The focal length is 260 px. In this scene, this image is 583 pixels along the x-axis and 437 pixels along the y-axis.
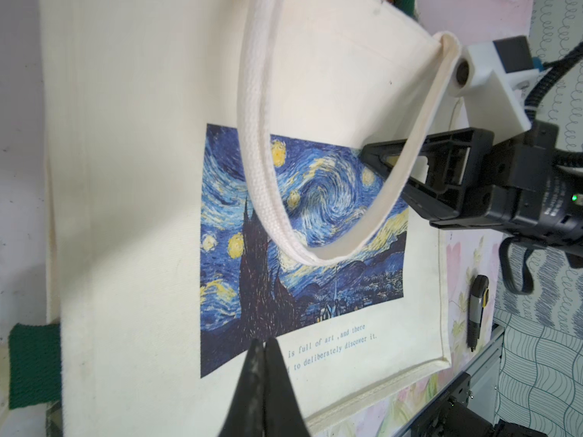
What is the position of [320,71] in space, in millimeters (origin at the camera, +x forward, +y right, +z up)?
(170, 18, 91)

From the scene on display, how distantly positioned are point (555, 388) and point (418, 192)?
2.486 feet

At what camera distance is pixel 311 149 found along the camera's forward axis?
186 millimetres

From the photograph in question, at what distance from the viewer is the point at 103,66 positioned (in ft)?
0.344

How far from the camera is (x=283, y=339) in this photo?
7.98 inches

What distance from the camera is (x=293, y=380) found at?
0.708 feet

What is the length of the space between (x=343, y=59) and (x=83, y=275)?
19.4 cm

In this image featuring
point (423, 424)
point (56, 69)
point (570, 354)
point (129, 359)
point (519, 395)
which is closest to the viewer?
point (56, 69)

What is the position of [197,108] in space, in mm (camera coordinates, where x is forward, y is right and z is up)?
(131, -50, 55)

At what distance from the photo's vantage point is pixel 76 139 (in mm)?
104

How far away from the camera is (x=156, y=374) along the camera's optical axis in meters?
0.140

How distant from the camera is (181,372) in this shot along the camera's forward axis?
151 mm

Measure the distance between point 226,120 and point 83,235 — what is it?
0.090 meters

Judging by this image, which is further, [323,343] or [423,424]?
[423,424]

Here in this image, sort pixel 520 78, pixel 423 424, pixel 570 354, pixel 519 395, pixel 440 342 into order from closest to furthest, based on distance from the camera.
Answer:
pixel 520 78 < pixel 440 342 < pixel 423 424 < pixel 570 354 < pixel 519 395

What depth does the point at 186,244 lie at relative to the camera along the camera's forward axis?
0.464ft

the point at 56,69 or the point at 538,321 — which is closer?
the point at 56,69

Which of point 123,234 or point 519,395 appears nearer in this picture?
point 123,234

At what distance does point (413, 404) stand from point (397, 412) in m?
0.050

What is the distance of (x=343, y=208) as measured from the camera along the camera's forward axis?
0.220 meters

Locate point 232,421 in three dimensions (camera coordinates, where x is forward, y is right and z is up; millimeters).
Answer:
(62, -14, -45)

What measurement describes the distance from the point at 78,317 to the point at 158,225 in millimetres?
54

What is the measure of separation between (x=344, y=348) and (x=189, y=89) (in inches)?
9.22
